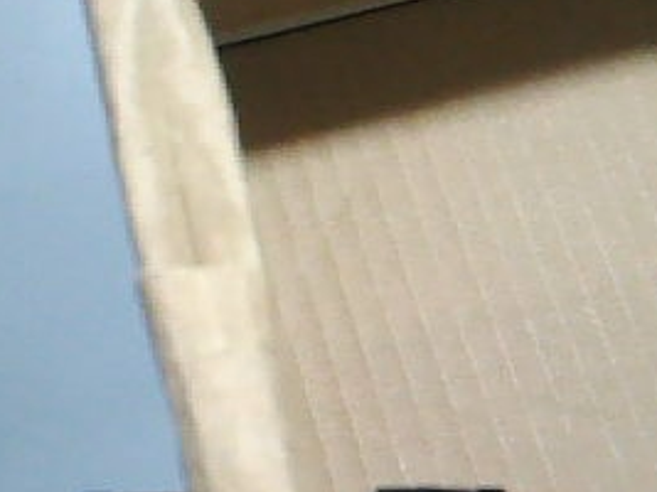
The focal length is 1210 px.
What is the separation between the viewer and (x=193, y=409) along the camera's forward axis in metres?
0.098

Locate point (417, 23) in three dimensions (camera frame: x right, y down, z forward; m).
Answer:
(0.024, -0.060, 0.325)

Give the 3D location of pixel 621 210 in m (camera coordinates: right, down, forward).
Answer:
(0.079, -0.010, 0.332)

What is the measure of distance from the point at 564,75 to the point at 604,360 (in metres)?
0.076

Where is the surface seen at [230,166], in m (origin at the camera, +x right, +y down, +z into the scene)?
(-0.009, -0.007, 0.110)

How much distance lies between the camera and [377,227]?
325 millimetres

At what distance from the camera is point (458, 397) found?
306 millimetres

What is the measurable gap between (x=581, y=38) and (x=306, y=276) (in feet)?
0.320

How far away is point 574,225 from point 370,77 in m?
0.068

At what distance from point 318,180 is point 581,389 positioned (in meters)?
0.086

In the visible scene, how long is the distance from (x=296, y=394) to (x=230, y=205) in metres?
0.199

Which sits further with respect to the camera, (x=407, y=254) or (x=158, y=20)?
(x=407, y=254)

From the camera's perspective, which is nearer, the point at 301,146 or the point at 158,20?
the point at 158,20

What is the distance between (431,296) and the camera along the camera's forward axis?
1.044 feet

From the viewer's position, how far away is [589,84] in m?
0.337

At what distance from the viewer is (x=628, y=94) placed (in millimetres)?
344

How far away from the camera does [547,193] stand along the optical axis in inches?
13.09

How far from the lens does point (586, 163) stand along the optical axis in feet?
1.105

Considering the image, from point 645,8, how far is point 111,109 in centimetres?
25.0

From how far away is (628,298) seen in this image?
32.1 cm
